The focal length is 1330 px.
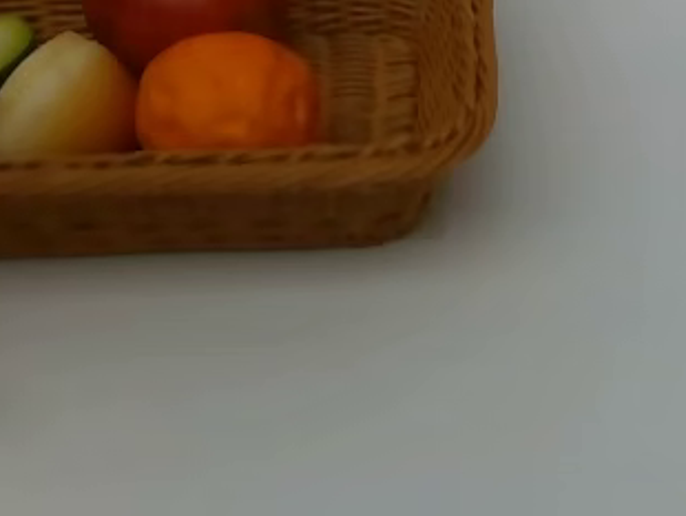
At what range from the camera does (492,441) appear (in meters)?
0.456

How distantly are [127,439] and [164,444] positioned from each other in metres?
0.014

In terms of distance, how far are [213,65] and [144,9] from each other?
0.186ft

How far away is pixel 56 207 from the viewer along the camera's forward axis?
500mm

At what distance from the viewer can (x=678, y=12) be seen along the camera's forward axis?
0.642 metres

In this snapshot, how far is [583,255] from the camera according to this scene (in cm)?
52.2

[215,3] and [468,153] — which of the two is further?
[215,3]

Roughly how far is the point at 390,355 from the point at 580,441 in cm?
8.0

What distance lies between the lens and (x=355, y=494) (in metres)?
0.445

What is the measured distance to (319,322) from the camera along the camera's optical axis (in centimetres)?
50.9

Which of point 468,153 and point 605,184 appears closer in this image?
point 468,153

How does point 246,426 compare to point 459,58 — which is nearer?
point 246,426

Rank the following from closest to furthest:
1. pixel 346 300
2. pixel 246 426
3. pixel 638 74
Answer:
pixel 246 426 < pixel 346 300 < pixel 638 74

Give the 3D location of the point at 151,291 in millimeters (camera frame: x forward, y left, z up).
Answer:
(530, 75, -13)

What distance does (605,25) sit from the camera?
2.100 feet

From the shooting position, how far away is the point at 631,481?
43.7 centimetres

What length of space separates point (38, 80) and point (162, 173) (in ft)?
0.269

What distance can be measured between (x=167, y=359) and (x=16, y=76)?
0.412 ft

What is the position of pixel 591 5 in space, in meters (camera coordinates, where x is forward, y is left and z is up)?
(0.654, -0.121, 0.122)

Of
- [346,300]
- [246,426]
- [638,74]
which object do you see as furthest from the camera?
[638,74]

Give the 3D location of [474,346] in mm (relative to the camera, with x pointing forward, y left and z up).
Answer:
(491, -49, -33)

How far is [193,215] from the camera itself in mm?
509

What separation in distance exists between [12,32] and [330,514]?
0.883 ft
